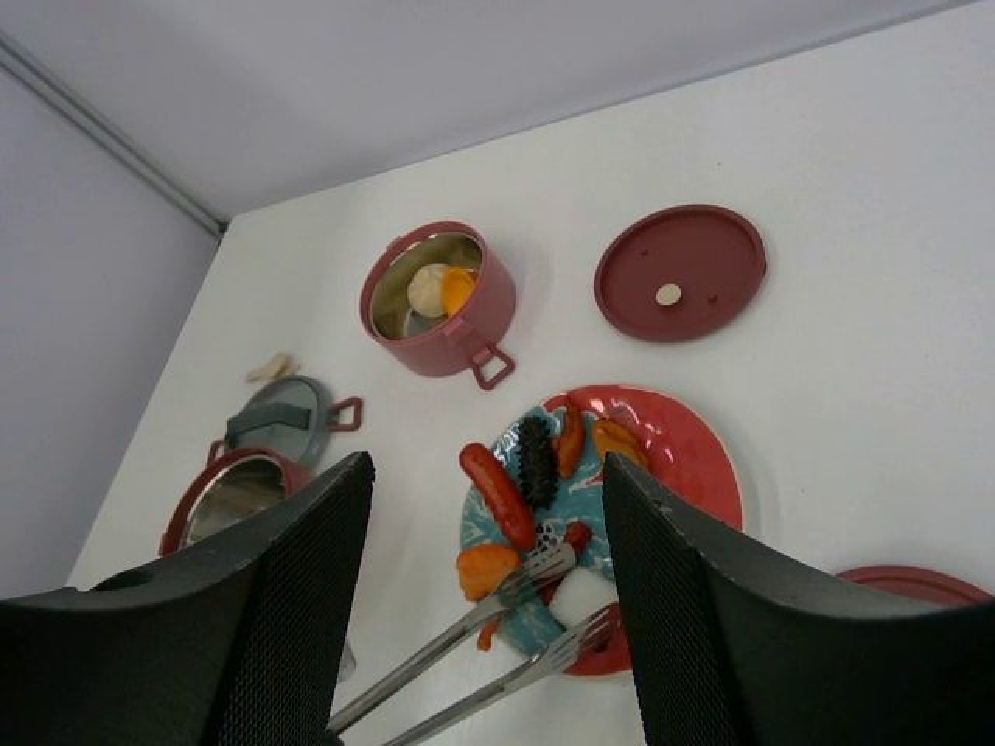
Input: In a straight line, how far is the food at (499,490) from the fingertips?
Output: The food at (499,490) is 32.4 centimetres away.
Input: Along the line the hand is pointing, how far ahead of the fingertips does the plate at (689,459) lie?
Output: 15.3 centimetres.
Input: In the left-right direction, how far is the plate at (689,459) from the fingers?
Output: Estimate: 14.1 centimetres right.
